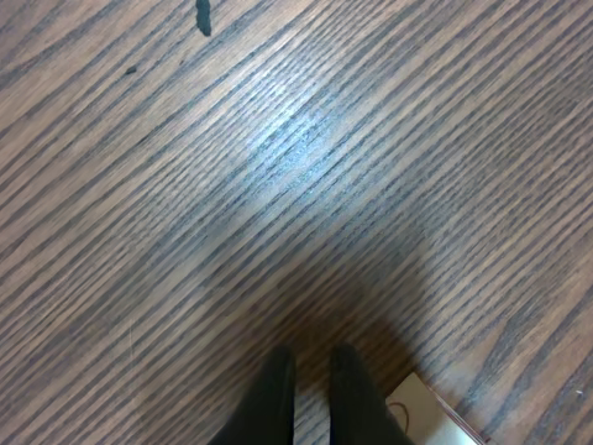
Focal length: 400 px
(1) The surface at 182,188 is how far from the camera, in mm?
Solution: The distance between the lens and the surface at 182,188 is 124 mm.
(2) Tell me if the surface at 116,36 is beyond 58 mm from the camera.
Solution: Yes.
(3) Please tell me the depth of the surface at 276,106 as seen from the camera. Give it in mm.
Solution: The depth of the surface at 276,106 is 124 mm.
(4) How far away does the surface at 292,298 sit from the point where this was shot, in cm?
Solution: The estimated depth of the surface at 292,298 from the camera is 12.1 cm.
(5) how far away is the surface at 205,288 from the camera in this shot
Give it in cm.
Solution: Along the camera's viewing axis, the surface at 205,288 is 12.2 cm out.
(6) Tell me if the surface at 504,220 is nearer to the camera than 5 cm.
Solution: No.
